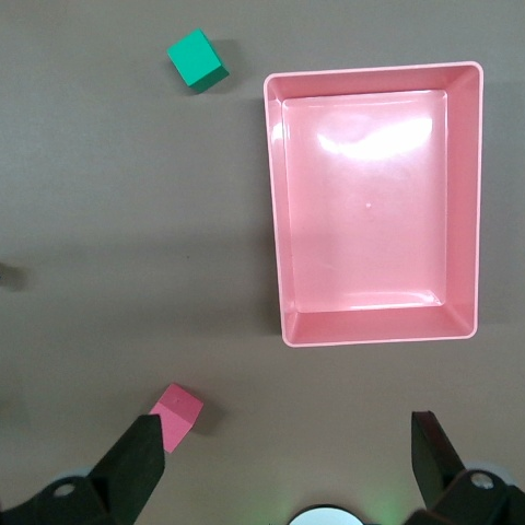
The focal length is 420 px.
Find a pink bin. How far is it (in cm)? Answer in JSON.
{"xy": [461, 197], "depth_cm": 53.8}
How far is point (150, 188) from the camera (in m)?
0.59
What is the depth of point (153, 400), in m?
0.66
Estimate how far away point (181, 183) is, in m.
0.58
